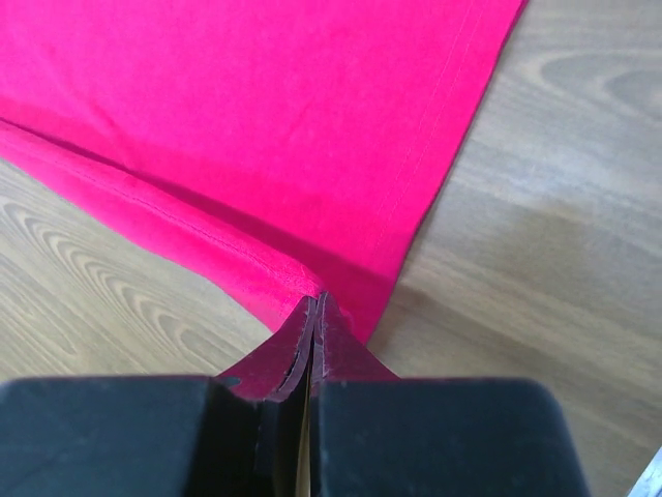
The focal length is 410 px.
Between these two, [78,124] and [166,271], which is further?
[78,124]

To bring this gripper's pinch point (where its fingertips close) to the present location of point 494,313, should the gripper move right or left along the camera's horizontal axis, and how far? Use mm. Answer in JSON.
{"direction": "right", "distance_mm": 81}

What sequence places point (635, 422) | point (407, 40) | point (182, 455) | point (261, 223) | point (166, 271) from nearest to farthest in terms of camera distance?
point (182, 455) → point (635, 422) → point (407, 40) → point (261, 223) → point (166, 271)

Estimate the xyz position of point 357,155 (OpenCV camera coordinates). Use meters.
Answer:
(0.013, -0.050, 0.213)

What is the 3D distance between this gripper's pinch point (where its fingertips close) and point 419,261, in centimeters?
7.4

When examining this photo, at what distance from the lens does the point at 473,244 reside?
0.630 feet

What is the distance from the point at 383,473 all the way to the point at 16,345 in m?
0.46

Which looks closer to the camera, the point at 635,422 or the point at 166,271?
the point at 635,422

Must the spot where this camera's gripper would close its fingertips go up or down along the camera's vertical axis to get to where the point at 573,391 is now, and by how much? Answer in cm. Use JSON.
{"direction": "down", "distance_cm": 4.2}

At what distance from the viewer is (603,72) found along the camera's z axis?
0.543 ft

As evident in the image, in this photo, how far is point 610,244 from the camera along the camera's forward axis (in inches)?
6.62

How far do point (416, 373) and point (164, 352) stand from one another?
0.18 metres

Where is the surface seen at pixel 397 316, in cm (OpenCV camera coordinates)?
(3.3, 3.3, 21.1)

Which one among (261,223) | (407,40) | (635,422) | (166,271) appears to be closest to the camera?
(635,422)

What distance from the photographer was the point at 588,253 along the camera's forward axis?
0.564 ft

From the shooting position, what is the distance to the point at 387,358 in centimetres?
21.4

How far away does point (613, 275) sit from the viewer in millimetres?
168

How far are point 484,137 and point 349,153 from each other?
67mm

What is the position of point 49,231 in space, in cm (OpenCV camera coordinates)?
(-23.9, -1.7, 34.0)

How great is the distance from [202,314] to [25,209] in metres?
0.22

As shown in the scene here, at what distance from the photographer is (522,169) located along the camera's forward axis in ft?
0.59

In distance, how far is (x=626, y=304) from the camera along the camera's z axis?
0.17 m

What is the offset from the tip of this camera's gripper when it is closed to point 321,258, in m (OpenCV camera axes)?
(-0.001, -0.015, 0.077)

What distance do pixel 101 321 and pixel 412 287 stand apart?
249 mm

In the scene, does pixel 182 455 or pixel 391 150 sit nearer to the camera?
pixel 182 455

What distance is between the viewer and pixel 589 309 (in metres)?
0.17

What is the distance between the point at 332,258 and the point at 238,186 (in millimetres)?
76
